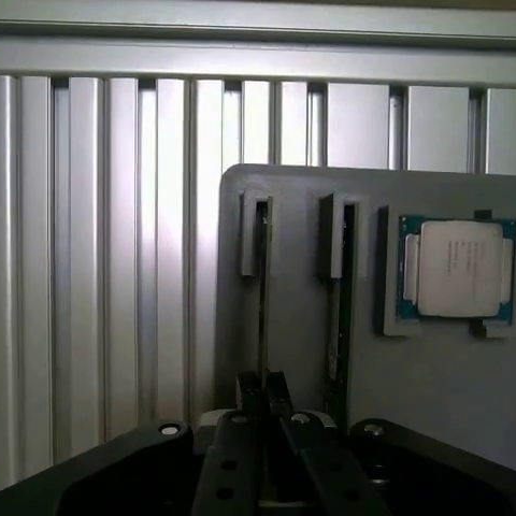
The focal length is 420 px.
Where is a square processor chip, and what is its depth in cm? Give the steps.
Location: (455, 262)
Edges: (399, 267), (512, 271)
Span in pixels = √((512 - 399)² + (271 - 267)²) = 113 px
Real span ≈ 5.2 cm
Depth = focal length × real span / span in pixels = 420 × 5.2 / 113 = 19.3 cm
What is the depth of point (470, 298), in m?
0.18
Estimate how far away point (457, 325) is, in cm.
19.9
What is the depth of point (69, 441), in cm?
20.1
